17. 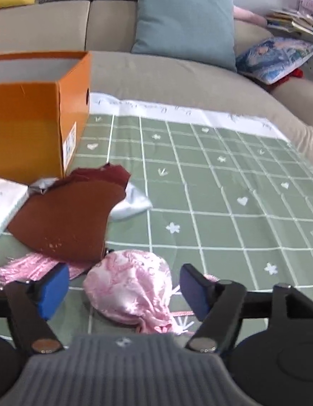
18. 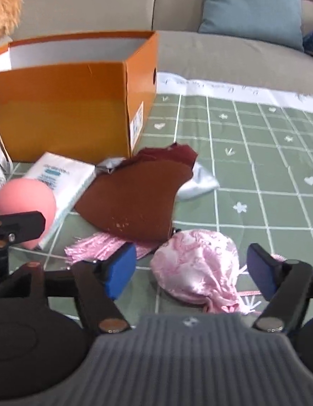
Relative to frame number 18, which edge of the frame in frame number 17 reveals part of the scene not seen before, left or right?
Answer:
right
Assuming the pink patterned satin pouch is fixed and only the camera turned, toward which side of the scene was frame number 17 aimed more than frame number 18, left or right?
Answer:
right
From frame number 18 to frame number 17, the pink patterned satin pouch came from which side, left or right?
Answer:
right
